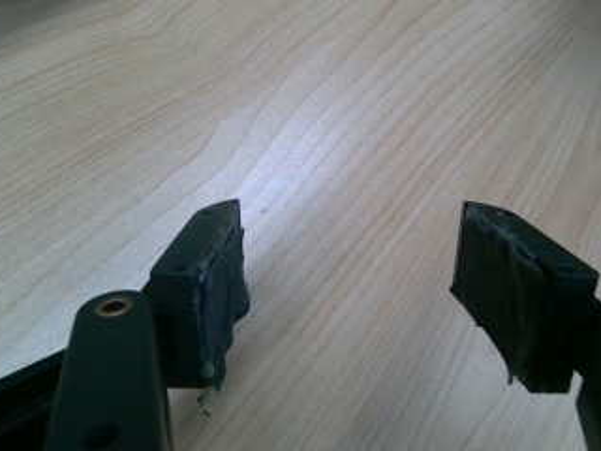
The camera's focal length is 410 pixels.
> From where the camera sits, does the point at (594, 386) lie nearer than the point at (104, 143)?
Yes.
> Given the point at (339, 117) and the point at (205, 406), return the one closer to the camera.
The closer one is the point at (205, 406).
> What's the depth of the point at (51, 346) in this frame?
Somewhere near 11.4 cm.
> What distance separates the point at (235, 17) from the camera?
Somewhere near 17.5 cm.
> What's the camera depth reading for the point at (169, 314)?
It's roughly 7.1 cm from the lens.
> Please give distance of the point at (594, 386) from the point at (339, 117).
roughly 12.8 cm
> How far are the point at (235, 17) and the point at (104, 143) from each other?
8.1 cm
